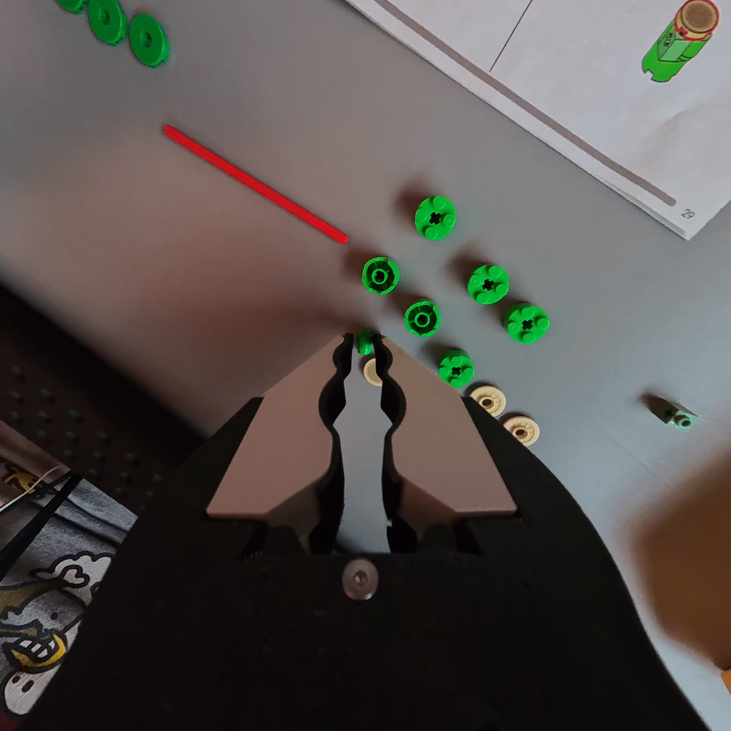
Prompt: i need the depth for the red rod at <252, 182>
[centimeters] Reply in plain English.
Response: In camera coordinates, the red rod at <252, 182> has a depth of 14 centimeters.

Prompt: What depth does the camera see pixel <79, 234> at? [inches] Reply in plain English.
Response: The distance from the camera to pixel <79, 234> is 7 inches.

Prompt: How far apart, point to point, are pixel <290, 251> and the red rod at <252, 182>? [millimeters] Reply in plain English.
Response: The straight-line distance between pixel <290, 251> and the red rod at <252, 182> is 32 millimeters.

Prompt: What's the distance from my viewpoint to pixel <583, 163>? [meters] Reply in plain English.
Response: From the viewpoint of this photo, pixel <583, 163> is 0.11 meters away.

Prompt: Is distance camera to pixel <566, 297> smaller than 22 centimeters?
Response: Yes

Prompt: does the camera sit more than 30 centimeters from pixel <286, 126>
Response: No

